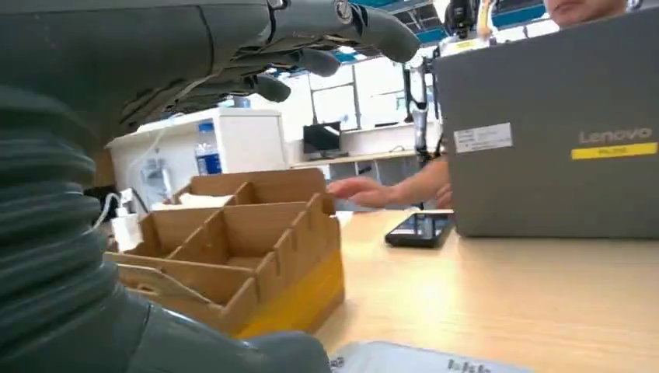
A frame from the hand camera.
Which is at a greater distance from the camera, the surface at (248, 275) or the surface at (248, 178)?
Comparing the surface at (248, 178) and the surface at (248, 275), the more distant object is the surface at (248, 178).
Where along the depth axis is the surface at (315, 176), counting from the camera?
The photo places the surface at (315, 176) at a depth of 346 millimetres.
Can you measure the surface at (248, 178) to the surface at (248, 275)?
The segment joining the surface at (248, 178) and the surface at (248, 275) has a length of 167 millimetres.
